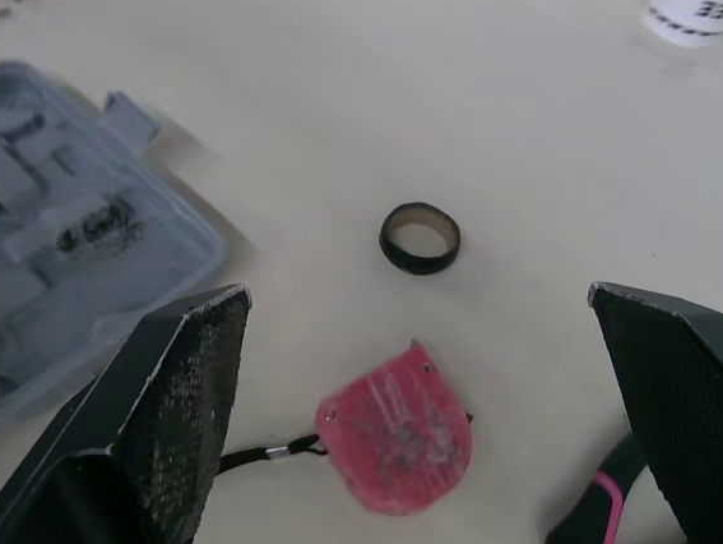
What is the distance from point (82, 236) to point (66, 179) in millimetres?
42

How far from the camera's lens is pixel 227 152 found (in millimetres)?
302

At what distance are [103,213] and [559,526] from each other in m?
0.252

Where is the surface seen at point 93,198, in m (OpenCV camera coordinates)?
(-0.139, -0.038, 0.262)

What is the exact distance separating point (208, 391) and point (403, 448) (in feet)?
0.419

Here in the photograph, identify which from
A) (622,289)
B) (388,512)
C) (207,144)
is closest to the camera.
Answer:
(622,289)

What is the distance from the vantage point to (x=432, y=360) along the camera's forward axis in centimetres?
23.0

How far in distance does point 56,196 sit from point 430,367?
209mm

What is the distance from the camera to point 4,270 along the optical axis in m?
0.235

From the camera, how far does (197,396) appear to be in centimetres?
7.4

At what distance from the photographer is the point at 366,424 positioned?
7.66 inches

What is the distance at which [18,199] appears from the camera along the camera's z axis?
25.7cm

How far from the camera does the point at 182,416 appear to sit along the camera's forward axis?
0.069 meters

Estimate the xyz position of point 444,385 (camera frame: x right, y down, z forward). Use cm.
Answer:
(3.4, 4.7, 20.7)

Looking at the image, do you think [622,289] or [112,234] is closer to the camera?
[622,289]

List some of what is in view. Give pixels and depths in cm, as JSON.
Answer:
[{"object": "pliers", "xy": [591, 533], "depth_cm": 18.1}]

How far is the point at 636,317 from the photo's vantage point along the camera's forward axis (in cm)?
8.4

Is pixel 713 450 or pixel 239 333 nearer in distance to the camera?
pixel 713 450
